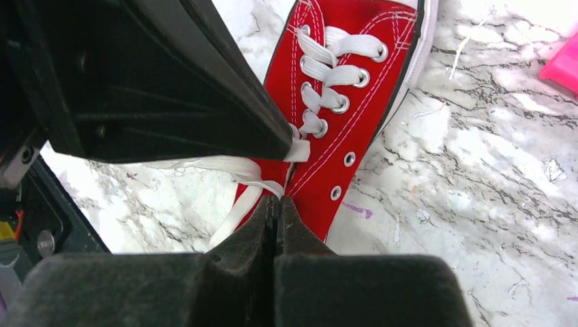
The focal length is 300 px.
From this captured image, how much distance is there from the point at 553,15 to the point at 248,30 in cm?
19.0

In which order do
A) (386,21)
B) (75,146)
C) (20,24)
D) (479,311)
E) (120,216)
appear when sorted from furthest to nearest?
(120,216)
(479,311)
(386,21)
(75,146)
(20,24)

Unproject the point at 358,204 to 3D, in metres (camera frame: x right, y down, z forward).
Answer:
(0.045, 0.025, 0.194)

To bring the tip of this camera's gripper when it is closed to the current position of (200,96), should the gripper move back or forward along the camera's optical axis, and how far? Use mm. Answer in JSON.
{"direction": "back", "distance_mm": 49}

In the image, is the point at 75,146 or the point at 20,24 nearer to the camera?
the point at 20,24

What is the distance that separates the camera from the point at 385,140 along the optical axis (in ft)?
0.616

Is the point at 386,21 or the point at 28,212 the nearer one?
the point at 386,21

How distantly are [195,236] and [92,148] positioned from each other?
15.8cm

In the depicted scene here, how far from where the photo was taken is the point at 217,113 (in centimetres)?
10.7

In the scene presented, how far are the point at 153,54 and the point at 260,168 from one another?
0.278 ft

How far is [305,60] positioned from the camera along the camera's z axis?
6.57 inches

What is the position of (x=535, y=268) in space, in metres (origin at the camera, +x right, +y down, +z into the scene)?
(0.130, 0.055, 0.156)

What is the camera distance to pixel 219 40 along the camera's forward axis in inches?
3.80

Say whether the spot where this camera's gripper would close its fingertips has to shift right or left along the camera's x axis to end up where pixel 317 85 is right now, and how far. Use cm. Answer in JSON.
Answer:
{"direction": "right", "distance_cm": 2.0}

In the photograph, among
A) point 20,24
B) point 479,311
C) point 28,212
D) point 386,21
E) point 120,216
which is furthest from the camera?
point 28,212

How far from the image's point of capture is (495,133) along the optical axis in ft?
0.539

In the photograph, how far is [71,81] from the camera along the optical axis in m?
0.081

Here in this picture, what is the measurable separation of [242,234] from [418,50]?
0.429 ft

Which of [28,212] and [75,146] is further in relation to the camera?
[28,212]

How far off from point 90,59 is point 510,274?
0.213 m

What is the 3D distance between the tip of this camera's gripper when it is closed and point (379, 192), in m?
0.074

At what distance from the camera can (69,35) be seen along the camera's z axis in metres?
0.073

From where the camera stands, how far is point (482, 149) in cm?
16.7

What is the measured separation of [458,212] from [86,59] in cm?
18.8

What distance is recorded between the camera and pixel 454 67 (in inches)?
6.82

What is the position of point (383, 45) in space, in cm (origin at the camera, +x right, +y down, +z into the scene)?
(4.6, -5.9, 14.5)

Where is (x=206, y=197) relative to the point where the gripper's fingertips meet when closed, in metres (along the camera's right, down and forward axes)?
(-0.064, 0.008, 0.094)
